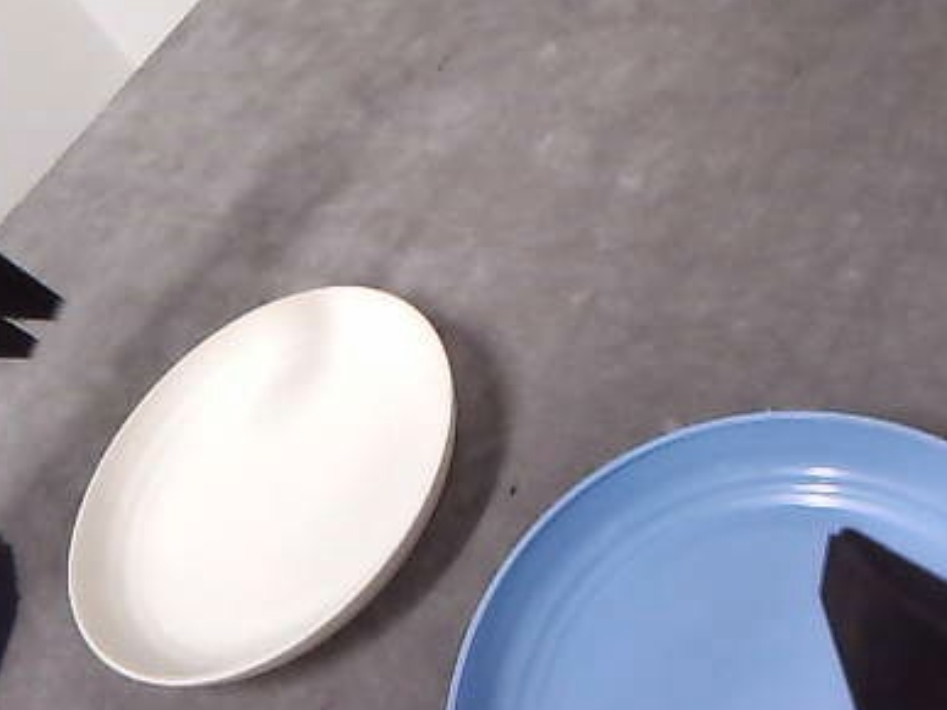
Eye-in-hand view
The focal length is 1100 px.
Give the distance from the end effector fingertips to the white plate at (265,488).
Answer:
It's 38.6cm.
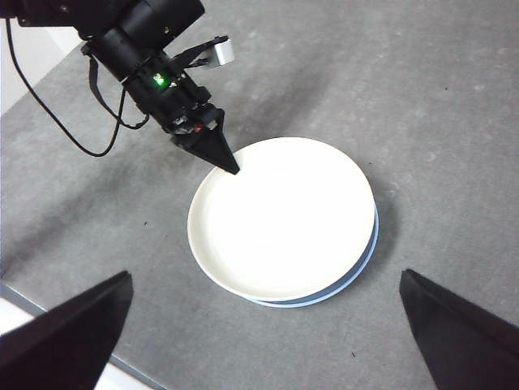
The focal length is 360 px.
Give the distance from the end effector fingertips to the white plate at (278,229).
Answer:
It's 29.9cm.
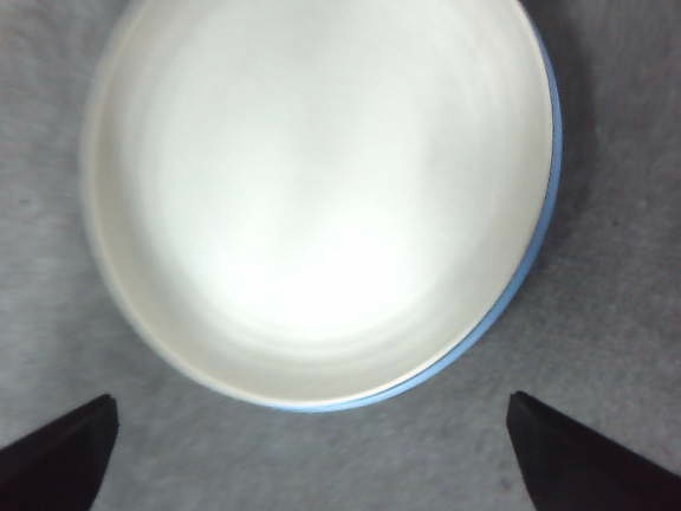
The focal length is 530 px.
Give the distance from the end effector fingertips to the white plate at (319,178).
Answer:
It's 14.7cm.
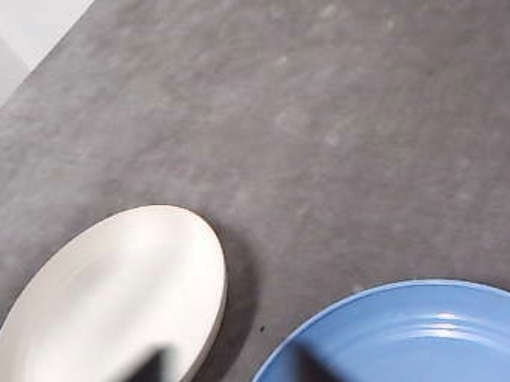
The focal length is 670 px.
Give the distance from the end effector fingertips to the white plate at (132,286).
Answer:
It's 40.2cm.
